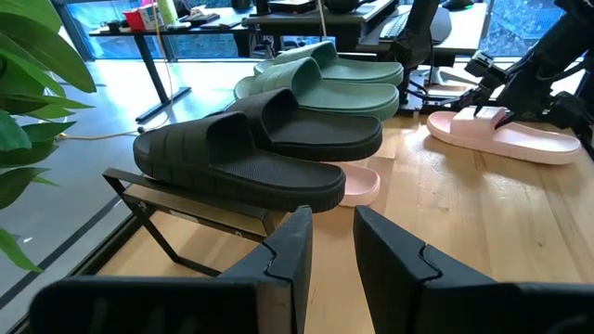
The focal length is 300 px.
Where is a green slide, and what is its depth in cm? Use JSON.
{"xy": [325, 96], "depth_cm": 44.2}
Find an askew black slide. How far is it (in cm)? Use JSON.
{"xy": [199, 154], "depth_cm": 27.4}
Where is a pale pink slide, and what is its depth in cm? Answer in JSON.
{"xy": [518, 142], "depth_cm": 56.5}
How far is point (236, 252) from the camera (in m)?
0.449
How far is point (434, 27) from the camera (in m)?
1.039
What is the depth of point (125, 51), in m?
4.047
